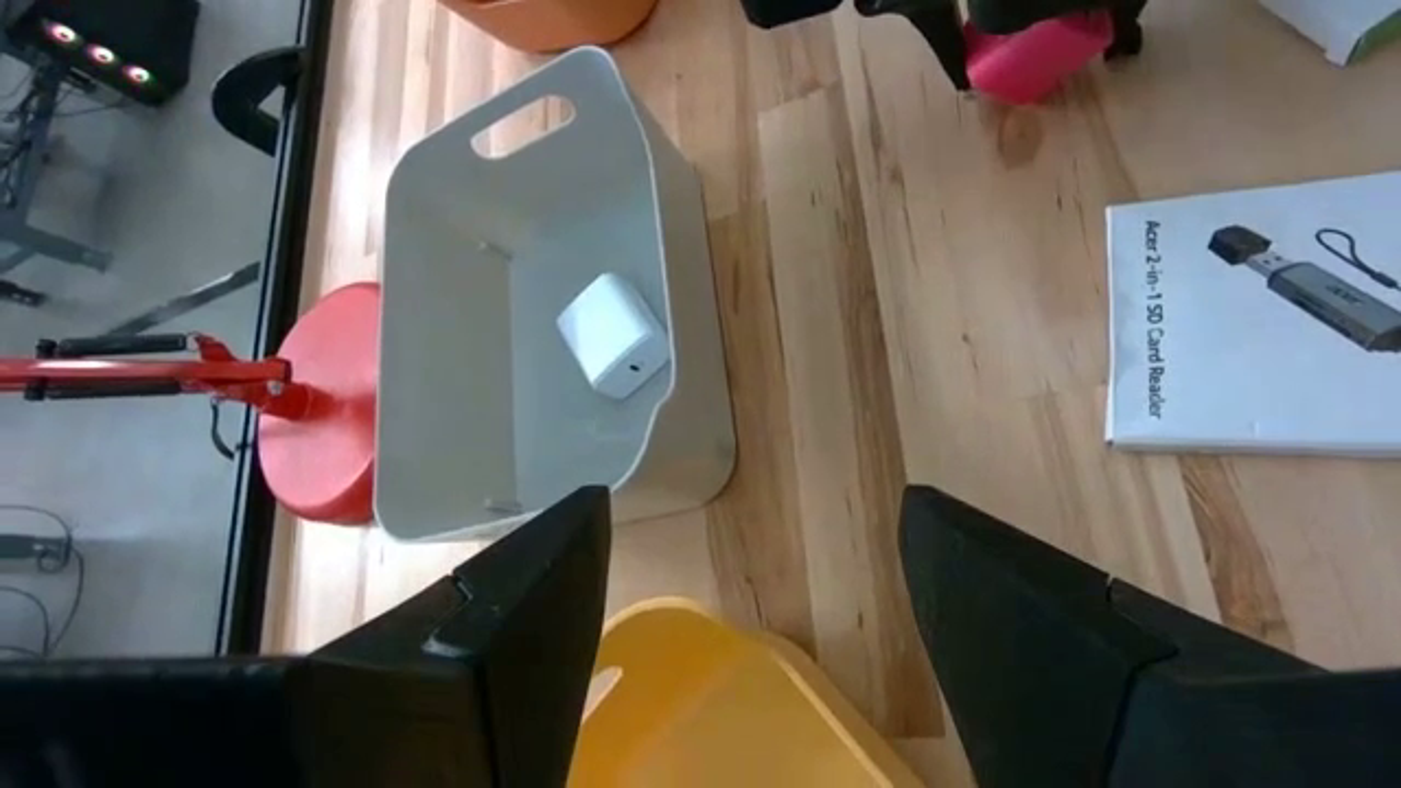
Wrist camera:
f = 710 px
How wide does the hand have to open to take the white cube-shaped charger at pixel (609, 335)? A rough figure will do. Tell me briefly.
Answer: Looks like 4 cm.
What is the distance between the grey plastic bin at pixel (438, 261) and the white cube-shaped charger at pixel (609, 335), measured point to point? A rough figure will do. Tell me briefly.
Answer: Best guess: 11 cm.
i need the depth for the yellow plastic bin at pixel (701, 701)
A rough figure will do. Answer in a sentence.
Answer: That's 28 cm.
